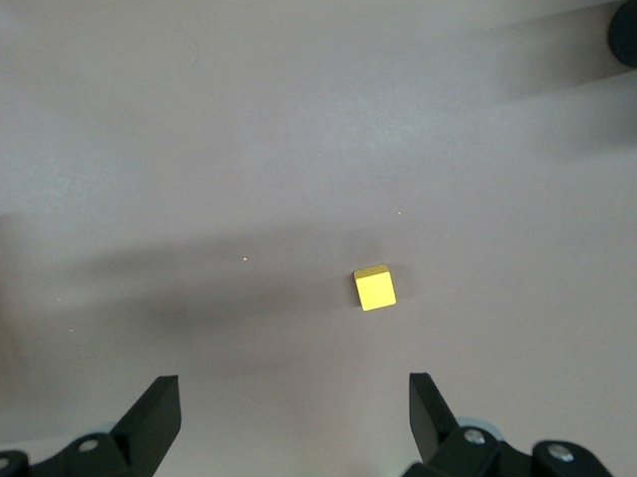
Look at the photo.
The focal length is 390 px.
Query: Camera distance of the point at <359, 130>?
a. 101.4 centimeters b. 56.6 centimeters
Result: b
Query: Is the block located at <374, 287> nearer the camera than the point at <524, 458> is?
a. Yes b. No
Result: b
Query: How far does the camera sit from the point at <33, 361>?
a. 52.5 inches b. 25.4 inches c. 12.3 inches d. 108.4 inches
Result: b
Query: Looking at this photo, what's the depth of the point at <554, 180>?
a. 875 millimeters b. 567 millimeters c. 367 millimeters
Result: b
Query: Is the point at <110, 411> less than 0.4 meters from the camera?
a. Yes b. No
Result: b
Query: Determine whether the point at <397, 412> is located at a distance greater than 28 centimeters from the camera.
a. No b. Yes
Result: b
